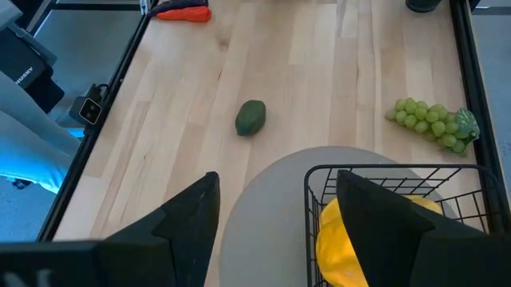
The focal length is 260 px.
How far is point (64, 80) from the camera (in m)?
1.661
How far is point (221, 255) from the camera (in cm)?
40.7
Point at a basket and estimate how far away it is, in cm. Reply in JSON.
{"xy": [455, 186], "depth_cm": 41.2}
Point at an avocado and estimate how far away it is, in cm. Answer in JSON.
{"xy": [251, 118], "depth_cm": 46.9}
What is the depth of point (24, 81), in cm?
94.7
